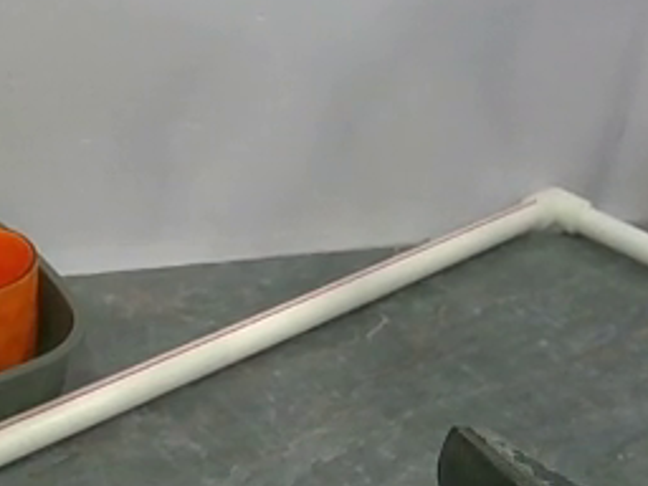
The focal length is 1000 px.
If I'm looking through this camera, how far away is the spot at <363, 423>? 67.6cm.
Which is closer to where the photo was taken from, the spot at <1, 363> or the spot at <383, 284>? The spot at <1, 363>.
camera to the spot at <499, 264> longer than camera to the spot at <186, 13>? True or false? True.
How much distance separates the camera from the spot at <436, 416>? 69.7cm.
Taking depth into account, what's the distance between the spot at <186, 13> and the spot at <383, 284>? 26.2cm.
How far is the spot at <517, 193> from where the picture was taken? 98.5cm.
For the log: distance between the spot at <363, 423> and the spot at <517, 193>? 38.3cm.
